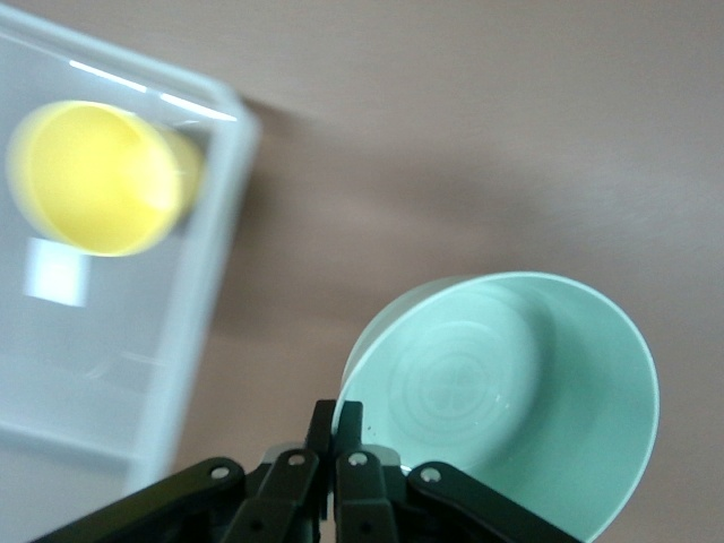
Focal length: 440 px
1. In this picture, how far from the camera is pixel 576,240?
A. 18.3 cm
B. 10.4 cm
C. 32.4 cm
C. 32.4 cm
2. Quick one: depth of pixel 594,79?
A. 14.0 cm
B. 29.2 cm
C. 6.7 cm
B. 29.2 cm
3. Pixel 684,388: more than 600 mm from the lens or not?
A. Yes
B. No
B. No
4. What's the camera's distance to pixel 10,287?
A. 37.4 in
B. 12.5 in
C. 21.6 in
B. 12.5 in
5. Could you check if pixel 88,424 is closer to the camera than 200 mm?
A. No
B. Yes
A. No
